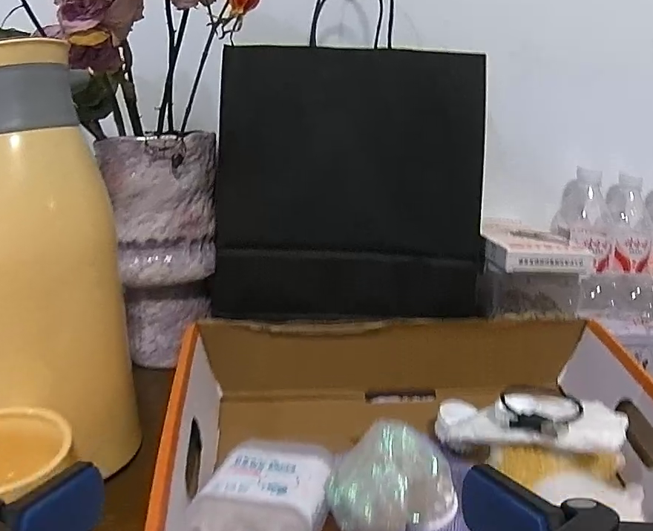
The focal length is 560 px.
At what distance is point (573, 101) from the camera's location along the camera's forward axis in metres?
0.605

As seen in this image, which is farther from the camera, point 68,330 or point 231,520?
point 68,330

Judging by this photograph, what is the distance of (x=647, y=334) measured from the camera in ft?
1.740

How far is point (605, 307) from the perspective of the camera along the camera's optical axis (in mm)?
607

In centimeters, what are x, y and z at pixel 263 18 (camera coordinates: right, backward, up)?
(-6.6, -57.6, 28.1)

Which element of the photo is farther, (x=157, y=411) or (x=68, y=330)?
(x=157, y=411)

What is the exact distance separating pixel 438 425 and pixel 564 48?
0.482 m

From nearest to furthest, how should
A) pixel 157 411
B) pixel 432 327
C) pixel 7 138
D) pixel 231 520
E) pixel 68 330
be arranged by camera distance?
pixel 231 520 < pixel 7 138 < pixel 68 330 < pixel 432 327 < pixel 157 411

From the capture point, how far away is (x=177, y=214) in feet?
1.666

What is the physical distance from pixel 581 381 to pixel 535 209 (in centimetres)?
27.3

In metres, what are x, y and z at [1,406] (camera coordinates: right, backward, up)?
(-0.215, -0.311, -0.088)

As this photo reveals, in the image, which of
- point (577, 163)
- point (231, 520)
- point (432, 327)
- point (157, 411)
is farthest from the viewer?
point (577, 163)

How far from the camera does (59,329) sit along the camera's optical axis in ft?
1.065

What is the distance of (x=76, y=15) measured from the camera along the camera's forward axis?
378 millimetres

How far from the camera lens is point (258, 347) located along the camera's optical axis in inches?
16.02

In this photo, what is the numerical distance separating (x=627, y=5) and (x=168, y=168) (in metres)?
0.593

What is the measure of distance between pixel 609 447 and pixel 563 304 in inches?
11.41

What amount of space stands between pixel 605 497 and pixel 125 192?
1.505ft

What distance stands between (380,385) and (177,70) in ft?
1.309

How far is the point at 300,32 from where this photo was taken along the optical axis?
58.2 cm

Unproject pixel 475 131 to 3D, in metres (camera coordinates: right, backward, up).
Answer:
(0.139, -0.495, 0.127)

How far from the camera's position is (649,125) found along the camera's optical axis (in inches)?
24.03

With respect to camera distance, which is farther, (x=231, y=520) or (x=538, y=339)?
(x=538, y=339)
